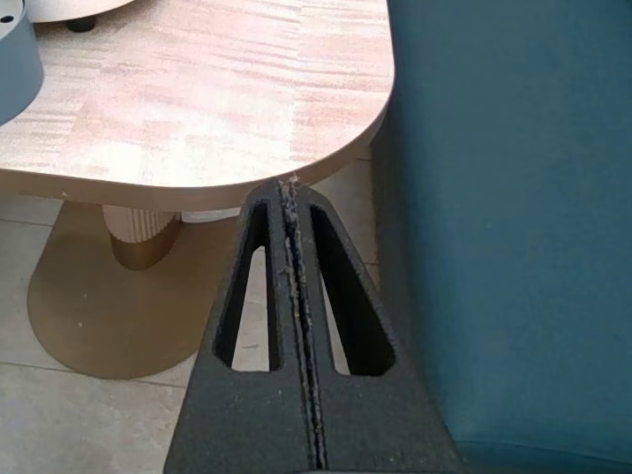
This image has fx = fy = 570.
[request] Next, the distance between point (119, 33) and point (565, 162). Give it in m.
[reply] 0.645 m.
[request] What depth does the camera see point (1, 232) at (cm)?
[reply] 107.6 cm.
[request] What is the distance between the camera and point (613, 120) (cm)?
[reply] 90.1 cm.
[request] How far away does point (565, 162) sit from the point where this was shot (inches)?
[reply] 32.4 in.
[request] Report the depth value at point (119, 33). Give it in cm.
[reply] 38.9 cm.
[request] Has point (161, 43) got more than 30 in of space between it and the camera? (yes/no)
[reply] No.
